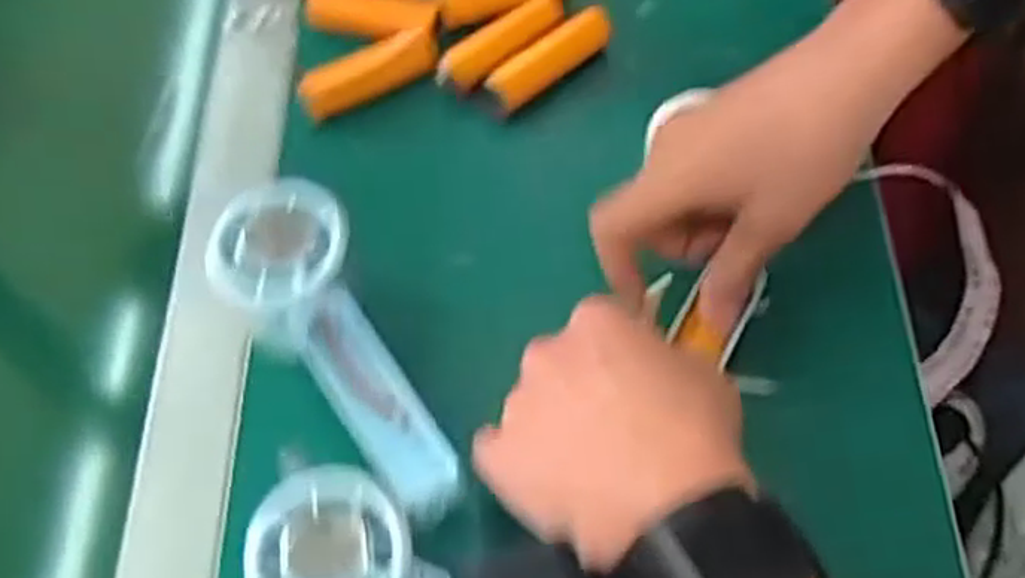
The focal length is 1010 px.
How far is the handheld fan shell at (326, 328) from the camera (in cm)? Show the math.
Opposite edges: (263, 184), (421, 525)
Real size ≈ 15.2 cm
Size in pixels = √((421 − 263)² + (525 − 184)²) = 376 px
Distance from the camera = focal length × real size / size in pixels = 1010 × 15.2 / 376 = 40.8 cm
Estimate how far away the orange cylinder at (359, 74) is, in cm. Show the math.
Opposite edges: (300, 101), (437, 43)
Real size ≈ 7.7 cm
Size in pixels = √((437 − 300)² + (101 − 43)²) = 149 px
Distance from the camera = focal length × real size / size in pixels = 1010 × 7.7 / 149 = 52.2 cm
